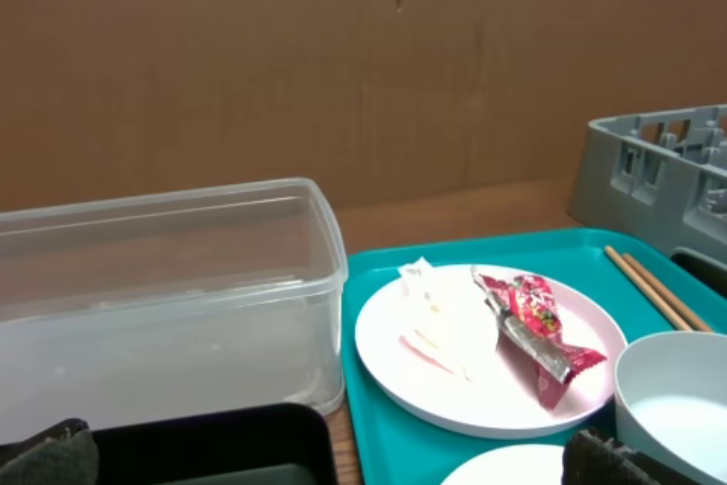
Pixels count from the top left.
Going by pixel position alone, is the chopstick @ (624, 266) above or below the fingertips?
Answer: Above
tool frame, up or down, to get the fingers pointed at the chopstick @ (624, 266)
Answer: Down
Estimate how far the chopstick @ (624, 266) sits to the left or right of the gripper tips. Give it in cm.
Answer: Right 26.6 cm
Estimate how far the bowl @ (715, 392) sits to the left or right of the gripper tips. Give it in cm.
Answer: Right 23.5 cm
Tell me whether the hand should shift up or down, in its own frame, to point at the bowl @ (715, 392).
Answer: Down
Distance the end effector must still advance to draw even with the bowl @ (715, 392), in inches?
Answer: 6.5 in
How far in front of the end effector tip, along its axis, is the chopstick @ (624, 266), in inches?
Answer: 13.1 in
